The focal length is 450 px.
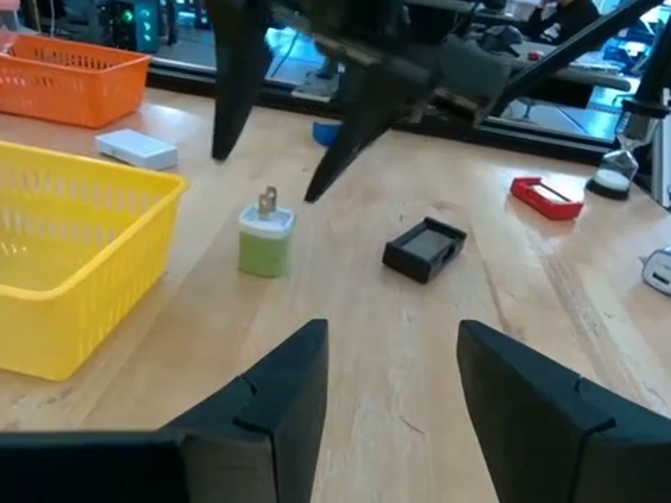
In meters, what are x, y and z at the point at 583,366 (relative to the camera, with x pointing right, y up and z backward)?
(0.137, -0.064, -0.243)

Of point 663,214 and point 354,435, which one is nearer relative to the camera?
point 354,435

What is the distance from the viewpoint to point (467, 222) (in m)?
0.381

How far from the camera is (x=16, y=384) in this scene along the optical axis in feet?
0.618

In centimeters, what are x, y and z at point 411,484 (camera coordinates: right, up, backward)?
(3.0, -9.0, -17.2)

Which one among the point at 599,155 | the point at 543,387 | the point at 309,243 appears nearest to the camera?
the point at 543,387

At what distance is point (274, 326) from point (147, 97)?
0.443 m

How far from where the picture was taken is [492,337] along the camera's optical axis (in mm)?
92

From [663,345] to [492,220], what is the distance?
162 mm

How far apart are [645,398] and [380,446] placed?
0.148 m

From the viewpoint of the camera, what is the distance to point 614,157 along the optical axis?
48.4cm

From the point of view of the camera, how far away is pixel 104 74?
427 mm

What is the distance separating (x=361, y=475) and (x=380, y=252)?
17.2 centimetres

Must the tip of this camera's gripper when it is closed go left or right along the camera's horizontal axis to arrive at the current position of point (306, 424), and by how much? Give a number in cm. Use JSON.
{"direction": "left", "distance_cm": 1.9}

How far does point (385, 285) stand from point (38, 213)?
0.204 metres

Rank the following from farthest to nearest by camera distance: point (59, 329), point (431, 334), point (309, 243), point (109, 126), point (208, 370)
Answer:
point (109, 126) → point (309, 243) → point (431, 334) → point (208, 370) → point (59, 329)

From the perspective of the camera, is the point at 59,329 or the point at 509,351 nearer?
the point at 509,351

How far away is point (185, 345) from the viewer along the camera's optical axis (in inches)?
8.66

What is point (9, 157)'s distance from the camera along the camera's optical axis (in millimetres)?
249

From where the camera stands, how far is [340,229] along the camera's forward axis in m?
0.339

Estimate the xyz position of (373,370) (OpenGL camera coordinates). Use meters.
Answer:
(0.019, -0.059, -0.222)

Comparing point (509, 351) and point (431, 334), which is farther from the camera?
point (431, 334)

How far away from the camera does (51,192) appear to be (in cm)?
25.2

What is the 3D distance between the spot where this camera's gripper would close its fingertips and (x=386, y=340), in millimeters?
137

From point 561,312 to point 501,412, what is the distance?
0.772 ft

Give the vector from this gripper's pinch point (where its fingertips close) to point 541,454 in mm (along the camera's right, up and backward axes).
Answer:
(18, -11, 41)

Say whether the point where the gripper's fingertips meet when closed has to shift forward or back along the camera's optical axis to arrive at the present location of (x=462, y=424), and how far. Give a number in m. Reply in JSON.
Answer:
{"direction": "forward", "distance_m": 0.091}
